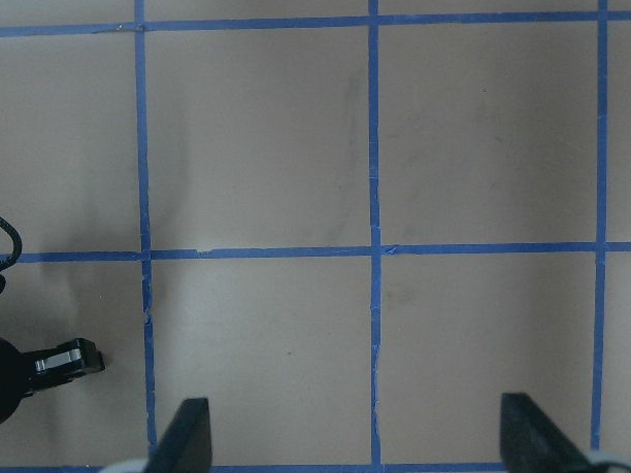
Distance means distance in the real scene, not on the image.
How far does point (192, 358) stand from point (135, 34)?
0.34 metres

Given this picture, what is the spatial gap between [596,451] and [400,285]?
0.28 m

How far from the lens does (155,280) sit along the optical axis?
0.51m

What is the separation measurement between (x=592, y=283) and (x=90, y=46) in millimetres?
575

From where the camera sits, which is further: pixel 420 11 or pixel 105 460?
pixel 105 460

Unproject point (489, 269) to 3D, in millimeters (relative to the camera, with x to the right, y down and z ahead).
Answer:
(182, 35, 501)

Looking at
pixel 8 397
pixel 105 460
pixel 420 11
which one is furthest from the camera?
pixel 105 460

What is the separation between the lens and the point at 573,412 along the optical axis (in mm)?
509

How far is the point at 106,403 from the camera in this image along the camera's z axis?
0.52 metres

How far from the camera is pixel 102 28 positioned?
488mm

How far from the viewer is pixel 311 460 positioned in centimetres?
51.7

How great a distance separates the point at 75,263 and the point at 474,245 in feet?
1.37

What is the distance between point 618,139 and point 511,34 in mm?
153

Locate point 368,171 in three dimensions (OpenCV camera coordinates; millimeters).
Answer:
(55, -67, 495)

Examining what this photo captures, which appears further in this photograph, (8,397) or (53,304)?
(53,304)

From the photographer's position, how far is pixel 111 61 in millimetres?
490

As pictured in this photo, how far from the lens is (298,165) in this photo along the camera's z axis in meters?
0.49

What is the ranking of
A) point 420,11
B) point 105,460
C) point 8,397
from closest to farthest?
point 8,397 → point 420,11 → point 105,460

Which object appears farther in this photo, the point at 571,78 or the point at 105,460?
the point at 105,460

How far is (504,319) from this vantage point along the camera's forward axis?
1.654 ft

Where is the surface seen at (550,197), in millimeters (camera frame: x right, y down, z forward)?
(242, -41, 494)

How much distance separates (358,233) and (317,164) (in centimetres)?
8.4

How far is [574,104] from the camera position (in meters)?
0.49
